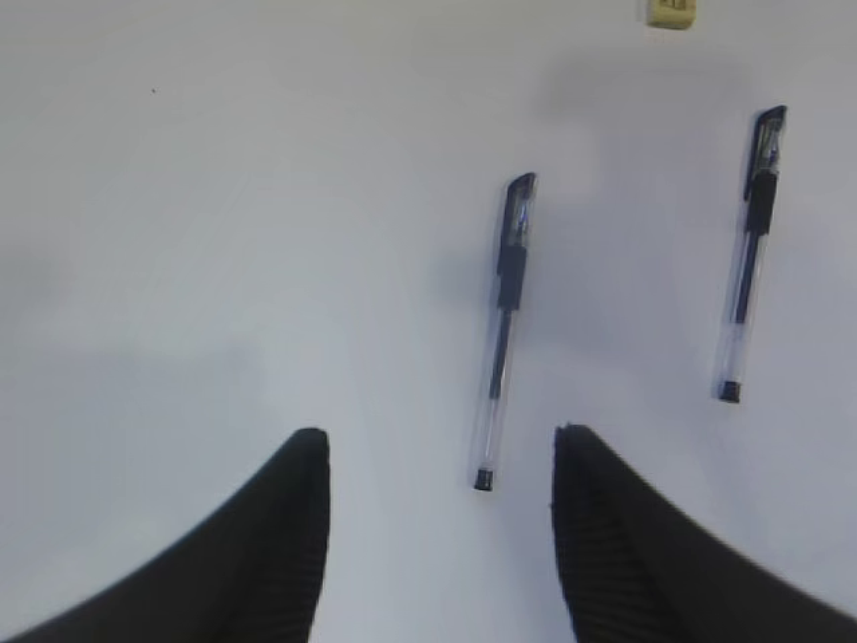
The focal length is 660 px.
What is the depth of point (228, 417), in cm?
30.1
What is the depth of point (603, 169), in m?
0.330
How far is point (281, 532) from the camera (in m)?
0.089
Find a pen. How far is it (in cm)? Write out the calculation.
Location: (763, 168)
Edges: (726, 400), (773, 109)
Apparent span = √((773 - 726)² + (400 - 109)²) = 295 px
Actual span ≈ 14.8 cm
Depth = focal length × actual span / apparent span = 660 × 14.8 / 295 = 33.1 cm
